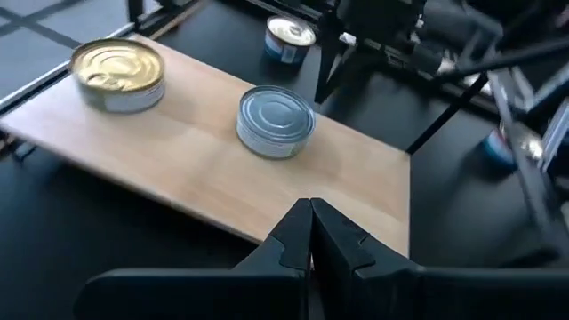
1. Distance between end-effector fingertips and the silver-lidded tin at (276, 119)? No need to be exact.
0.22 m
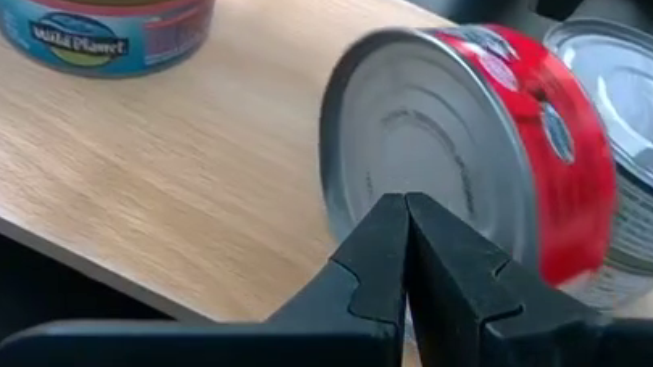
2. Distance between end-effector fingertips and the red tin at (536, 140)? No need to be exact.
0.03 m
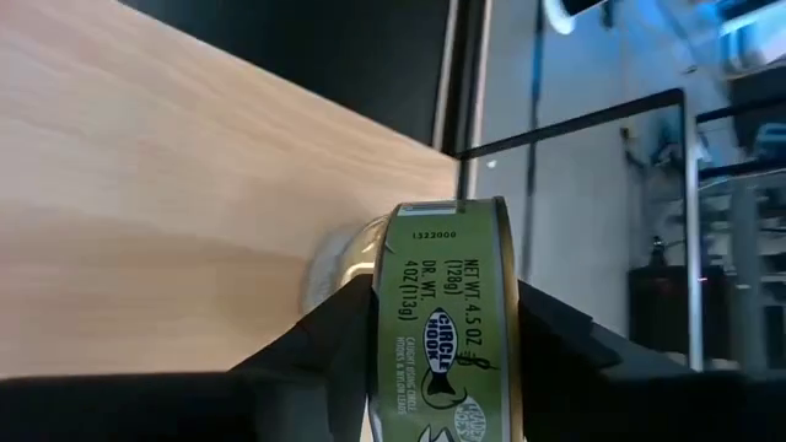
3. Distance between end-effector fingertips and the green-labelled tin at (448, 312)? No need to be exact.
0.03 m
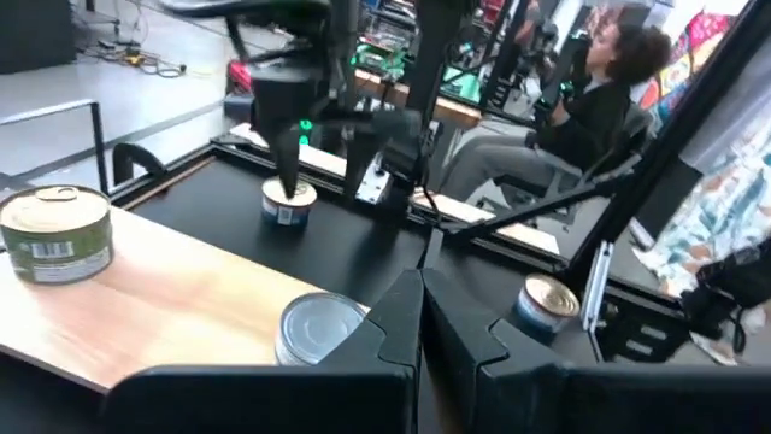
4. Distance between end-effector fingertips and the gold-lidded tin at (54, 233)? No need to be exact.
0.39 m
